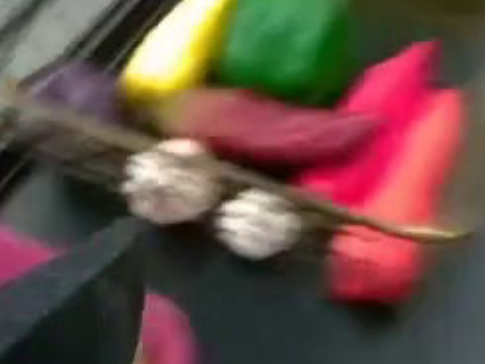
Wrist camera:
Query: Would a robot that believes the green pepper located at x=288, y=46 is further right than the white garlic bulb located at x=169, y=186 in this view be mistaken?
Result: no
Query: In which direction, leftward or rightward from the camera, would a sideways sweep of the carrot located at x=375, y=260 bring it into contact with the white garlic bulb?
Result: leftward
Query: From the camera's view, which way should the green pepper located at x=288, y=46 not be slid if it is meant to get closer to the carrot sideways: left or right?
Result: left
